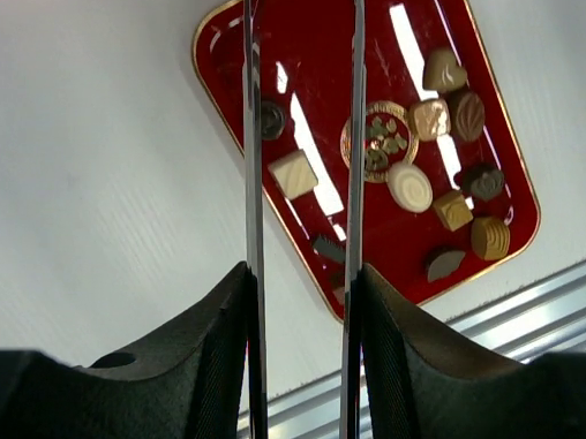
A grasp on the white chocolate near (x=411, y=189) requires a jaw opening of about 3 cm.
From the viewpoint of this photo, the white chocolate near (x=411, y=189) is 31 cm away.
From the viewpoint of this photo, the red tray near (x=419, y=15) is 29 cm away.
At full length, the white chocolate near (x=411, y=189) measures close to 4 cm.
